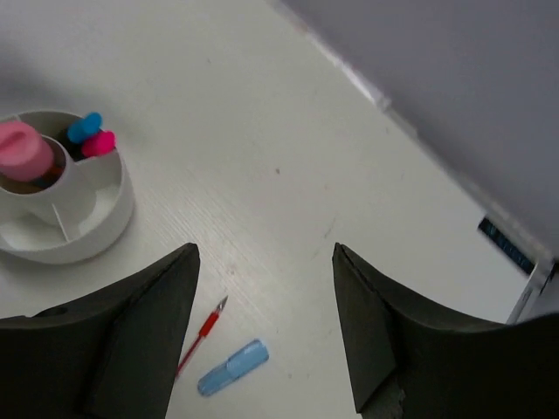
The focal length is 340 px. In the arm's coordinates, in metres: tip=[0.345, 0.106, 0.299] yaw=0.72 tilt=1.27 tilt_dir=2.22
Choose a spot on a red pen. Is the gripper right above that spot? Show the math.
Red pen: pixel (204, 331)
Spot straight below the gripper: (222, 312)
Error right in the picture ≈ -0.019 m
Error up in the picture ≈ -0.022 m
Picture right, in the arm's axes = (cos(yaw), sin(yaw)) = (cos(0.72), sin(0.72)) = (0.752, 0.659)
Picture up, in the arm's axes = (-sin(yaw), cos(yaw)) = (-0.659, 0.752)
Move = error right × picture right + error up × picture up = -0.019 × (0.752, 0.659) + (-0.022) × (-0.659, 0.752) = (0.000, -0.029) m
Target = tip + move = (0.345, 0.106) + (0.000, -0.029) = (0.345, 0.077) m
Length of the move = √(0.000² + (-0.029)²) = 0.029 m
Lined up (within 0.02 m)? 0.029 ≥ 0.02, so no
